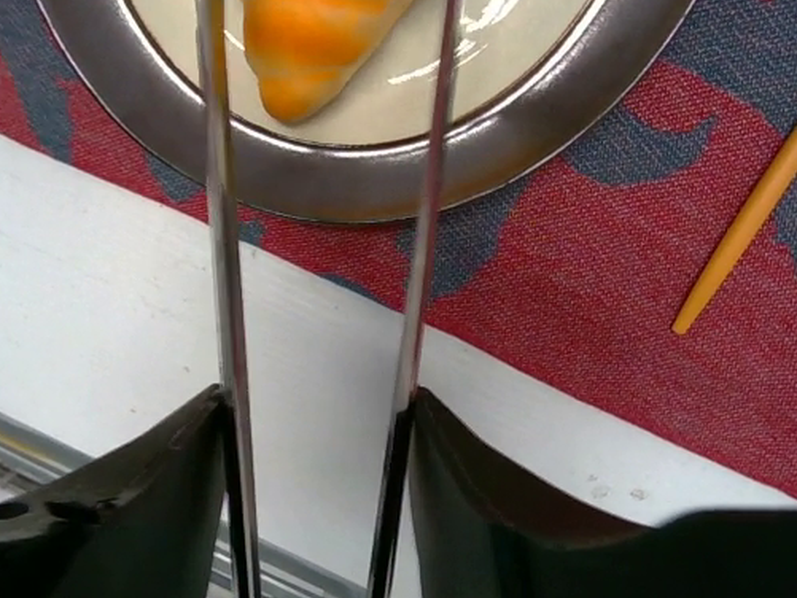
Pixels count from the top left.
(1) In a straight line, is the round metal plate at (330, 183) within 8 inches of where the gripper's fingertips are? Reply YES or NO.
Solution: YES.
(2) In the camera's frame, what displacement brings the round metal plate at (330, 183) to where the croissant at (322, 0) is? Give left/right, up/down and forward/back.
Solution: Left 0.1 inches, up 1.7 inches, back 1.6 inches.
